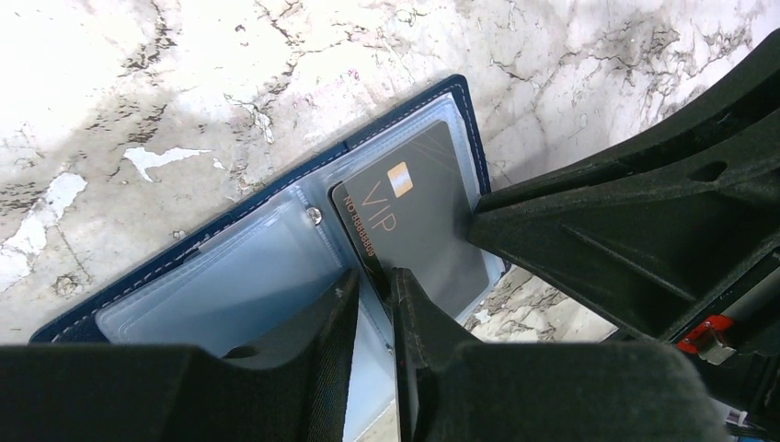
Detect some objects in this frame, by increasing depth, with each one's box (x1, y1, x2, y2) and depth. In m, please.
blue card holder: [30, 76, 490, 440], 0.130 m
black VIP card: [331, 122, 488, 317], 0.157 m

